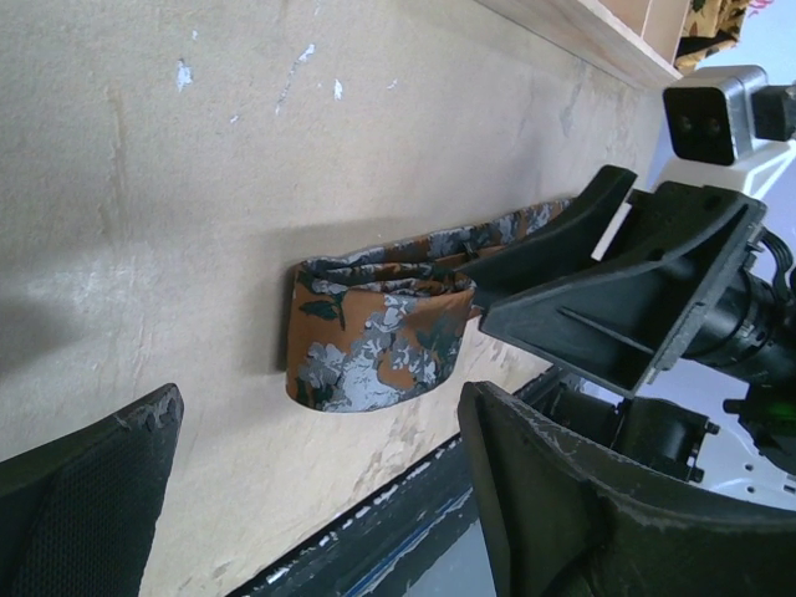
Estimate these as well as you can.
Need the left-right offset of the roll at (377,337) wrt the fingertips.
15 mm to the right
